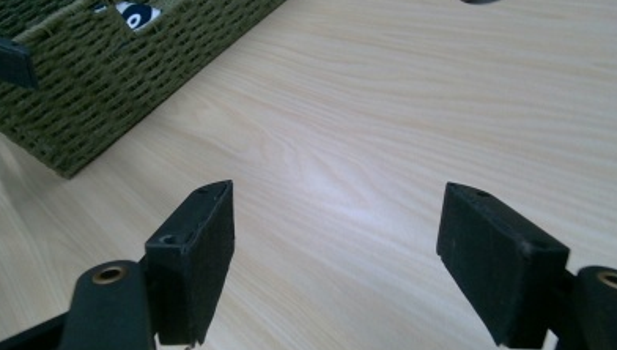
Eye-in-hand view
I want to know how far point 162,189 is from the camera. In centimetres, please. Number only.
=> 30.4
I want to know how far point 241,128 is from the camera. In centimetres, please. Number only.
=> 32.5
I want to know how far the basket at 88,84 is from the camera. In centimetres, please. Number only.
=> 32.7
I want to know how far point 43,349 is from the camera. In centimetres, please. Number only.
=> 5.9
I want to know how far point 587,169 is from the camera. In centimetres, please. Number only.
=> 21.6
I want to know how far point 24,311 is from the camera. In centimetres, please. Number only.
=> 26.4
